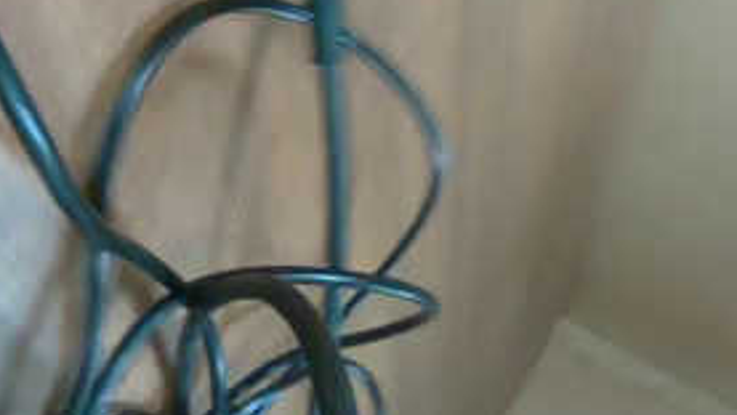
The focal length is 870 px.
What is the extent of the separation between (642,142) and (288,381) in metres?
0.45

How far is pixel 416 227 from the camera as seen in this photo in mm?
326

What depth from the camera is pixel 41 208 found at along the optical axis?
0.14 m

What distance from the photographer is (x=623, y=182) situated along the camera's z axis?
69.2cm

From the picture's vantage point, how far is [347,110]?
0.757 ft

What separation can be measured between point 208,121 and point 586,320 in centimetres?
77.7

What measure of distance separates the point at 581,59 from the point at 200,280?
30.3 cm

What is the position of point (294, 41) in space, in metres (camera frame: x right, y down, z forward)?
(-0.017, -0.037, 0.192)

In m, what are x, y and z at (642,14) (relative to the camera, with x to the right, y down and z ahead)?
(0.166, -0.117, 0.525)

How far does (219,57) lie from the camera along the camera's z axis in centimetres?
17.0

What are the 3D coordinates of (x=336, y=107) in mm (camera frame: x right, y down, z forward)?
(-8, -25, 219)

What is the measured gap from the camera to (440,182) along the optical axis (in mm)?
321

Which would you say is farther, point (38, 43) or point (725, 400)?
point (725, 400)

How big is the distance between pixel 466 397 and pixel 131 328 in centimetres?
45.2

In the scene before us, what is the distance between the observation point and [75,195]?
0.480ft

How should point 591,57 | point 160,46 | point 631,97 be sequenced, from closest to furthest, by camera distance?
point 160,46, point 591,57, point 631,97

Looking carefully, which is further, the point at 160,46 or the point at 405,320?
the point at 405,320

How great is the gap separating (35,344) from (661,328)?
2.488 feet

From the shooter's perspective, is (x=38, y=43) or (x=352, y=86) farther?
(x=352, y=86)

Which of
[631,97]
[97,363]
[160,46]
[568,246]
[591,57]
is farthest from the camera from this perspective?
[568,246]

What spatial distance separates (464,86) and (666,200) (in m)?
0.43

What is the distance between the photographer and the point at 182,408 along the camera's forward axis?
222mm

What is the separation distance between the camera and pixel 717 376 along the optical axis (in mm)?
841
